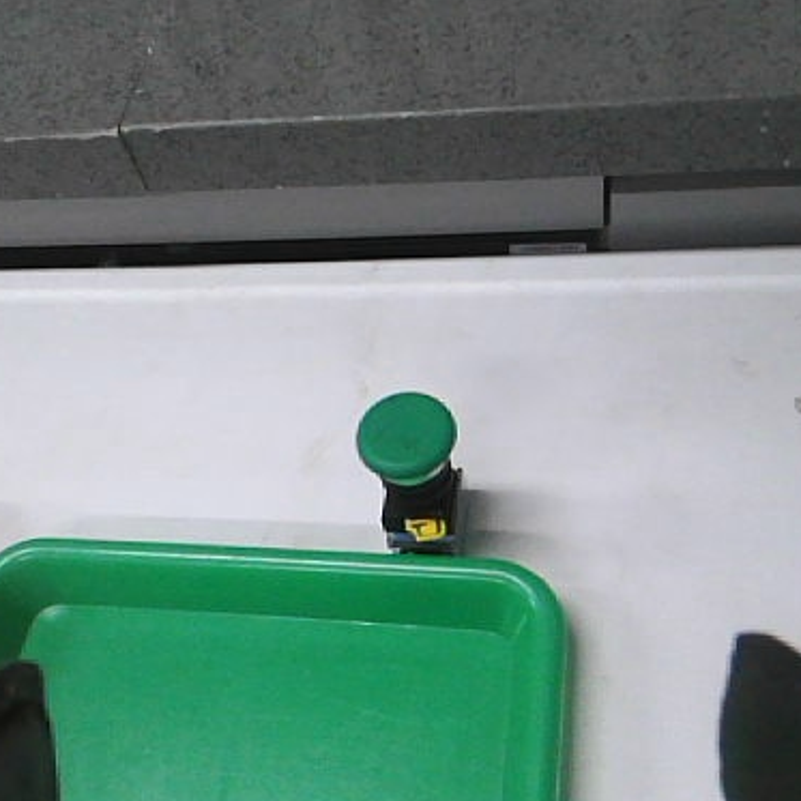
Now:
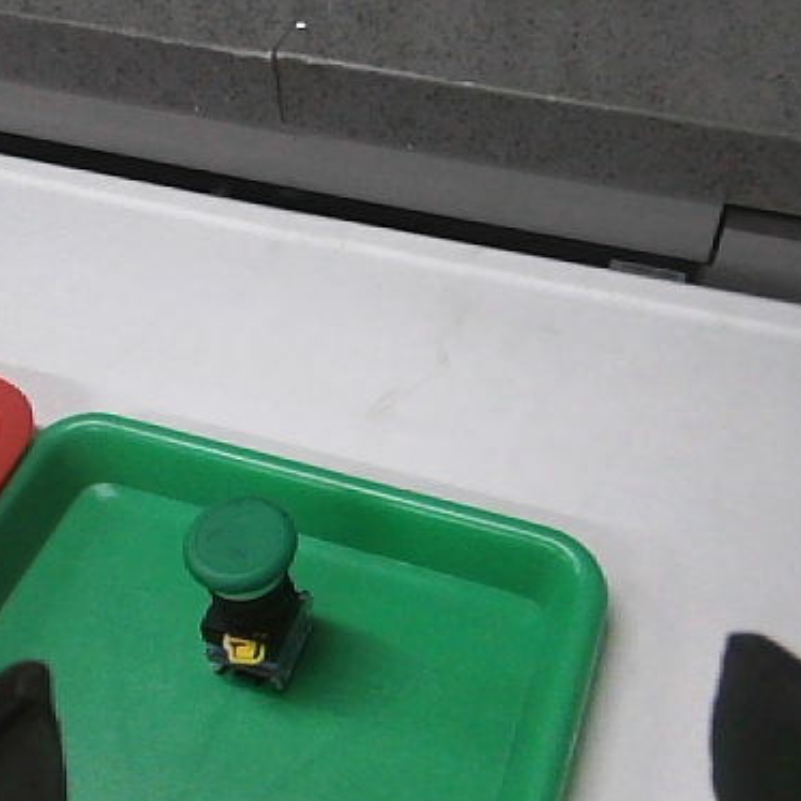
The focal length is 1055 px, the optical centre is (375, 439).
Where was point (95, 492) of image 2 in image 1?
[47, 616]
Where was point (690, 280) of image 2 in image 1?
[591, 248]
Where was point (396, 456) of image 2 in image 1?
[335, 508]
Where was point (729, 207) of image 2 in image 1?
[608, 178]
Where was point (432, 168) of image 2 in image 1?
[309, 199]
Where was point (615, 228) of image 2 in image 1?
[504, 217]
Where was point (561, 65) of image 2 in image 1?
[408, 74]
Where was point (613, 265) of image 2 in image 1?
[512, 250]
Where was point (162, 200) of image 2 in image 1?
[52, 287]
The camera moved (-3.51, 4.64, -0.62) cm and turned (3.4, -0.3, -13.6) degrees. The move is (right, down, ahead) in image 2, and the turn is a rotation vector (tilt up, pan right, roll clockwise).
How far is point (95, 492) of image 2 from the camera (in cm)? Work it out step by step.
In image 1: (47, 616)
Lens distortion: small
Corrected for the turn = (47, 616) rotated by (-3.4, 0.3, 13.6) degrees = (10, 598)
Parallax in y = 598 - 492 = 106 px
Pixels from centre = 598 - 439 = 159 px
Depth = (focal length * move down - pixels from centre * move ahead) / parallax = (1055 * 4.64 - 159 * (-0.62)) / 106 = (4895.2 - (-98.58)) / 106 = 4993.78 / 106 = 47.1 cm
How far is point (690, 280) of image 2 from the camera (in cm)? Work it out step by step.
In image 1: (591, 248)
Lens distortion: small
Corrected for the turn = (591, 248) rotated by (-3.4, 0.3, 13.6) degrees = (626, 367)
Parallax in y = 367 - 280 = 87 px
Pixels from centre = 367 - 439 = -72 px
Depth = (focal length * move down - pixels from centre * move ahead) / parallax = (1055 * 4.64 - (-72) * (-0.62)) / 87 = (4895.2 - 44.64) / 87 = 4850.56 / 87 = 55.8 cm
